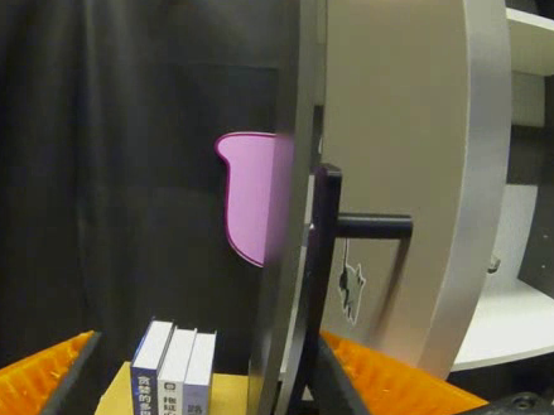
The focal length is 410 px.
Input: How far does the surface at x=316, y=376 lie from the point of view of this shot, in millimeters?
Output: Estimated at 135 millimeters.
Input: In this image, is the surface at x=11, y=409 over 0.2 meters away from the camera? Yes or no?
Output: no
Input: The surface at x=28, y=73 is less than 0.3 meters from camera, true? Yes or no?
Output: no
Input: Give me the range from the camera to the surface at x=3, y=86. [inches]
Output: The camera is 15 inches from the surface at x=3, y=86.
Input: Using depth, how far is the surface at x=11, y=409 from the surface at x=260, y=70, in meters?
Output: Around 0.43 meters.
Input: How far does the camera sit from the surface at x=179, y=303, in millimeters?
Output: Roughly 487 millimeters.
